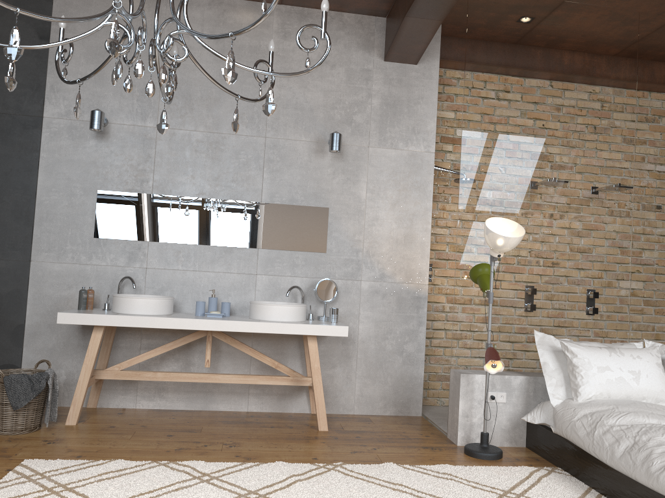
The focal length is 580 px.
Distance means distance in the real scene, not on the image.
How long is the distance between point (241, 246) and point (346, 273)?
0.89 meters

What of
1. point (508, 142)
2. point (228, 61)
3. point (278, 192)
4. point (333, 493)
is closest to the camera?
point (228, 61)

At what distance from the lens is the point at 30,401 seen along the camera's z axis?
3663 mm

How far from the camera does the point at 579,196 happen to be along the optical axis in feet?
14.5

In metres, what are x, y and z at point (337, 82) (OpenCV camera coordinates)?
(0.04, -1.40, 4.84)

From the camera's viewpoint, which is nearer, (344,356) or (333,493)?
(333,493)

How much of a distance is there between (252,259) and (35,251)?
1.67 meters

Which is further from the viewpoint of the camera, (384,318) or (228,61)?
(384,318)

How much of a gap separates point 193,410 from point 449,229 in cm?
274

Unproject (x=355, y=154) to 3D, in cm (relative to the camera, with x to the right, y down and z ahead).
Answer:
(19, -80, 483)

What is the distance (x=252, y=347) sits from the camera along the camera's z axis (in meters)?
4.65

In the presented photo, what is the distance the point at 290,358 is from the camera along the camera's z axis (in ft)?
15.4

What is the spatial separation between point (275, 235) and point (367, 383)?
1.45m

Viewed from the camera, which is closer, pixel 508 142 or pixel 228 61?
pixel 228 61

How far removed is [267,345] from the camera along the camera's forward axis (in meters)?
4.66

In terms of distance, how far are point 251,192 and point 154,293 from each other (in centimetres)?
111

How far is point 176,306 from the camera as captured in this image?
458 centimetres

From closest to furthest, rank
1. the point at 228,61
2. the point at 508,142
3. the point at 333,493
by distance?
the point at 228,61
the point at 333,493
the point at 508,142

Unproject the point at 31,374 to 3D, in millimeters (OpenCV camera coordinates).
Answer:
(-2062, 861, 3946)

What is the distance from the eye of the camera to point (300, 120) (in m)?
4.78

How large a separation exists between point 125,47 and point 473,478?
2.85m

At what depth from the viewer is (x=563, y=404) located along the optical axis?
3.72 m

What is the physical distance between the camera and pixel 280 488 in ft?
9.71
